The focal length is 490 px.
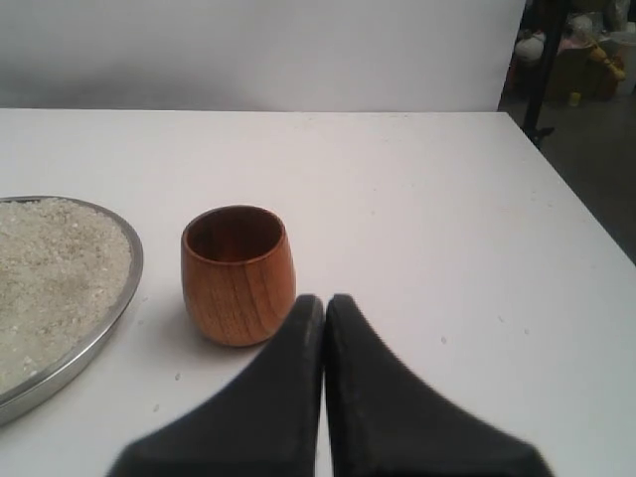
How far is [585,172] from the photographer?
7.947ft

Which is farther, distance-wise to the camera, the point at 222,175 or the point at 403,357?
the point at 222,175

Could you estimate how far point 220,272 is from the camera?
0.301m

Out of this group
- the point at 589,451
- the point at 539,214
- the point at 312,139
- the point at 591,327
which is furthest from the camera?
the point at 312,139

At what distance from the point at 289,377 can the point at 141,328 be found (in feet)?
1.000

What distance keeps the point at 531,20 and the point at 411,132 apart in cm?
321.3

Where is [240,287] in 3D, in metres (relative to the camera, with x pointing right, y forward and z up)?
(-0.048, 0.308, -0.043)

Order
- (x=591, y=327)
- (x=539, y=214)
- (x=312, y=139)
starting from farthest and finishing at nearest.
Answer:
(x=312, y=139) > (x=539, y=214) > (x=591, y=327)

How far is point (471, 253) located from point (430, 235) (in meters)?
0.041

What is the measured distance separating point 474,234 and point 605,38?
368.0 cm

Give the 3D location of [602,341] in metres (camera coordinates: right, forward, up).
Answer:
(0.205, 0.355, -0.088)

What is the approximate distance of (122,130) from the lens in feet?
2.122

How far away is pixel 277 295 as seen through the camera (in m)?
0.329

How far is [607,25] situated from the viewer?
3.568 m

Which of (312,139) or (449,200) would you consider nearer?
(449,200)

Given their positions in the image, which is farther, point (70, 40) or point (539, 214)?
point (70, 40)

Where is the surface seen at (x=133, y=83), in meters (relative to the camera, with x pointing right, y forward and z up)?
(-0.270, 0.727, 0.199)

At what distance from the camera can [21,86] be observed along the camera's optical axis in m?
0.736

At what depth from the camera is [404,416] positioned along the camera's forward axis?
6.9 cm

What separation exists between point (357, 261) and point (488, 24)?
16.57 inches

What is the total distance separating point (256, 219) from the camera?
1.171 feet

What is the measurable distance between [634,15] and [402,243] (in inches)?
168.06

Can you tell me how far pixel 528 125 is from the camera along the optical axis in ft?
2.533
